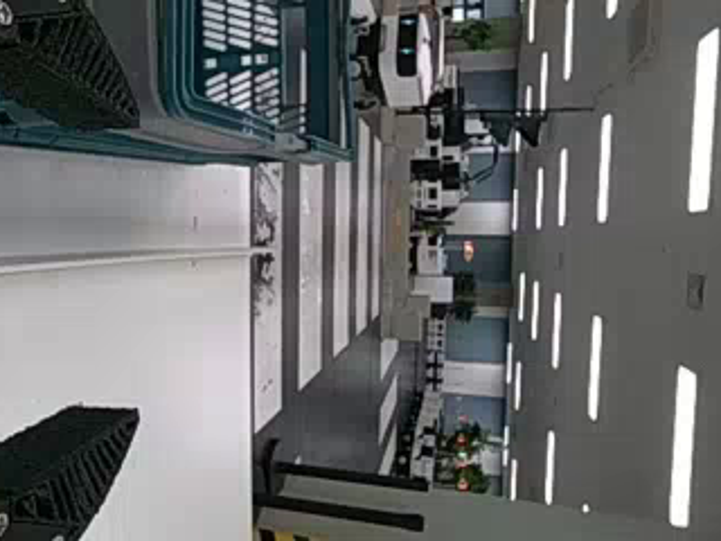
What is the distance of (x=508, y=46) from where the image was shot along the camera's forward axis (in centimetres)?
1334.3

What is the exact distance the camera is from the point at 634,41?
203.69 inches

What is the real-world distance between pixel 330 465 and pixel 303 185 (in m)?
2.43

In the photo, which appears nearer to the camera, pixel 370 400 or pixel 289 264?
pixel 289 264

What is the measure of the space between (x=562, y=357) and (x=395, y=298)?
3.01 metres

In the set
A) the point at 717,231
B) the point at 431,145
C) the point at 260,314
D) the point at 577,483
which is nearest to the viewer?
the point at 260,314

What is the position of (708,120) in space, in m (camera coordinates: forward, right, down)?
(3.612, 2.430, -1.055)

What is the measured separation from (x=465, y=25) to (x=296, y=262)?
500.19 inches

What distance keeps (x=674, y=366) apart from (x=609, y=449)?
1.89 meters

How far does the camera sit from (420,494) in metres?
2.94

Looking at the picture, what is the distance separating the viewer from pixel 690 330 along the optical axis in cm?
381.1

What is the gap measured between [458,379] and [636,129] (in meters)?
10.44

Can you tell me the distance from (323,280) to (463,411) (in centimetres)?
1179.6

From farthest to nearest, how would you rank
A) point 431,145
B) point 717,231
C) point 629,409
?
point 431,145
point 629,409
point 717,231

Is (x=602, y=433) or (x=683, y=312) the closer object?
(x=683, y=312)

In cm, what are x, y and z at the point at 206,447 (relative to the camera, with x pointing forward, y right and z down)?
(53.2, -17.3, 19.8)

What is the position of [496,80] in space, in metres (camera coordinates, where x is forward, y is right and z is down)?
(13.455, 3.635, -5.146)

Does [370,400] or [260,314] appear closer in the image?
[260,314]

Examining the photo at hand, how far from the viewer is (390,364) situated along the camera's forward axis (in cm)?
796.5

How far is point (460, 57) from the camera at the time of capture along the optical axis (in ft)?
44.99

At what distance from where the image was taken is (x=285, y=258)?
9.567ft

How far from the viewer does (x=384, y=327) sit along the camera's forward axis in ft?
22.05

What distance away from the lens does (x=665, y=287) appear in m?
4.25
